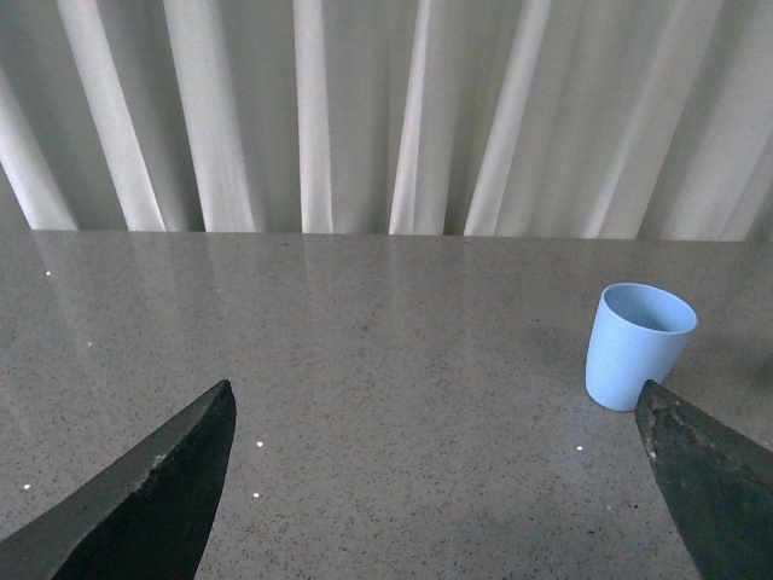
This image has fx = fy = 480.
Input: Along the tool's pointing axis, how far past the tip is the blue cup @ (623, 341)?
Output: Projected onto the approach axis, the distance from the fingertips to the blue cup @ (623, 341) comes to 24.7 centimetres.
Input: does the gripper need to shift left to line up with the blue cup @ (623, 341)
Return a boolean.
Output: false
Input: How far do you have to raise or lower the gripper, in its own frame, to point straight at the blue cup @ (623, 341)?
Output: The gripper's vertical error to the blue cup @ (623, 341), expressed in its own frame, is 16.1 centimetres down.
